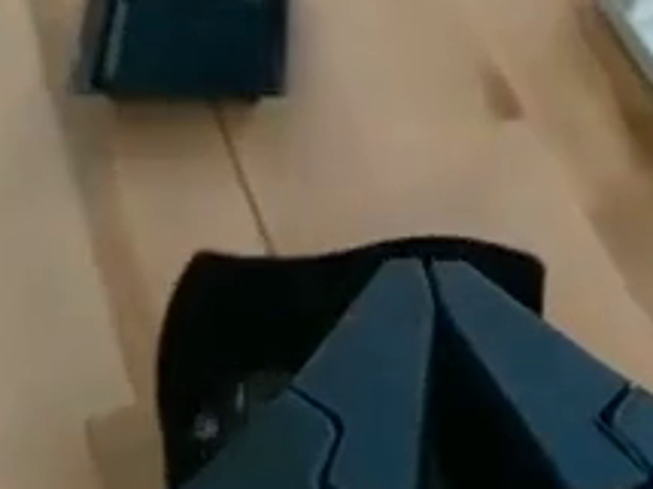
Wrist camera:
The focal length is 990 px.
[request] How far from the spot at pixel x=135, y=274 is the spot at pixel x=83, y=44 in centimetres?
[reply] 7.4 cm
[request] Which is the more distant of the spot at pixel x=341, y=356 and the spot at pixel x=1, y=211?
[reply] the spot at pixel x=1, y=211
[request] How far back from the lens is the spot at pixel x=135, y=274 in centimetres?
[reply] 26.8 cm
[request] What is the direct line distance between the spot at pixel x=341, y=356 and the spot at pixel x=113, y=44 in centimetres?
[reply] 23.2 cm
